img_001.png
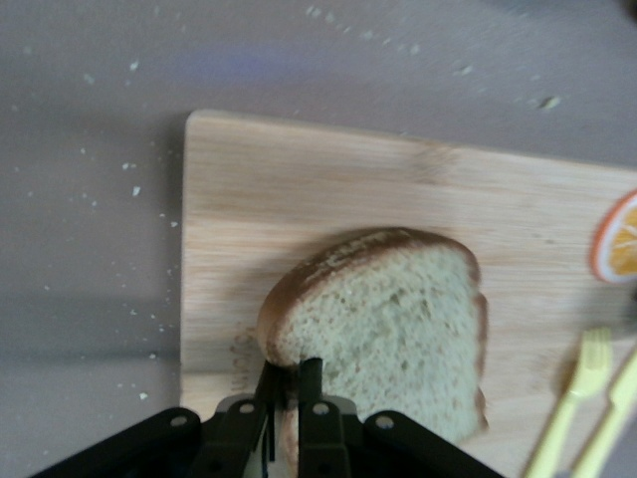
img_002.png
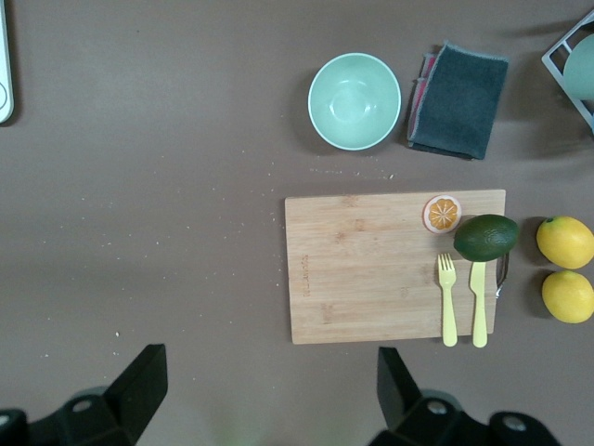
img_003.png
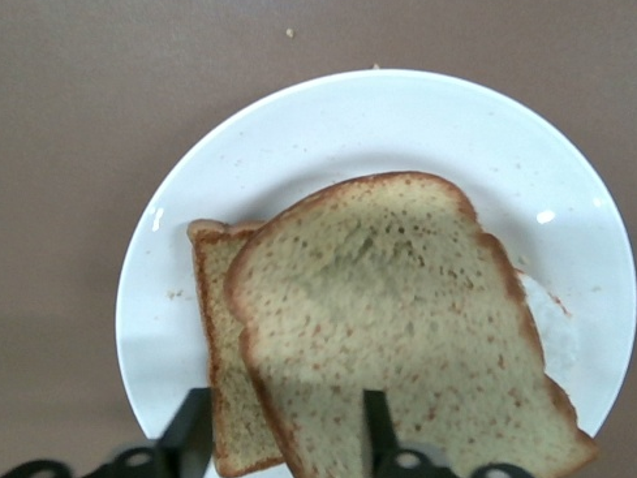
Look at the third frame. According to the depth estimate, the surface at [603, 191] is 21 centimetres from the camera.
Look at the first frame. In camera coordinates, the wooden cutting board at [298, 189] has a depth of 15 centimetres.
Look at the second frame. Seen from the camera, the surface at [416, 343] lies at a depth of 60 centimetres.
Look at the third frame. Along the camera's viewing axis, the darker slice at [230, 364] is 20 centimetres out.
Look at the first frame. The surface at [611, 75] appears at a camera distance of 18 centimetres.
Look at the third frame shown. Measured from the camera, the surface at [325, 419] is 19 centimetres away.
